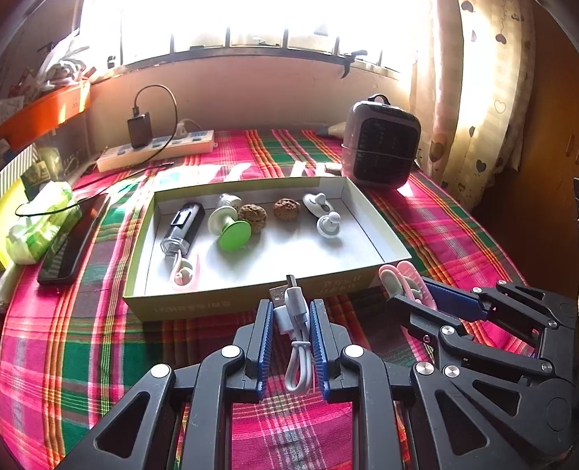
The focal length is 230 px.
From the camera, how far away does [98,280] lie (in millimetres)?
175

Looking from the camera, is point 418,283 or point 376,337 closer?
point 418,283

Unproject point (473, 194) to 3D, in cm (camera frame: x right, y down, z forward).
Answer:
(74.0, -17.4, 71.7)

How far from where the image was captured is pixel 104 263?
0.192 m

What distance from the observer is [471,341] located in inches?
3.00

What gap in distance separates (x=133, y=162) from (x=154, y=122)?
17.7 cm

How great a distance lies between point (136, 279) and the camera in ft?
0.524

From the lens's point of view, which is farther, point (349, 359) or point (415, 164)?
point (415, 164)

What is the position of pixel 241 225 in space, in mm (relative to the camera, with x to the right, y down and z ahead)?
(-44, -9, 209)

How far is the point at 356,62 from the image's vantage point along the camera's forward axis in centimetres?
48.8

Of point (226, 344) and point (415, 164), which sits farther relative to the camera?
point (415, 164)

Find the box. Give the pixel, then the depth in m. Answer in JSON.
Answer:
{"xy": [223, 302], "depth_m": 0.157}

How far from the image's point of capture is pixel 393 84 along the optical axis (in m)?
0.539

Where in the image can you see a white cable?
(295,330)

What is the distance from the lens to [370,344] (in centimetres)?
16.2

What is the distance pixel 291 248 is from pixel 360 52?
1.874ft

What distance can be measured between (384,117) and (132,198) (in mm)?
373

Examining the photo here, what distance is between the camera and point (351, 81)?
518mm

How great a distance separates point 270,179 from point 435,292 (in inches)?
8.17
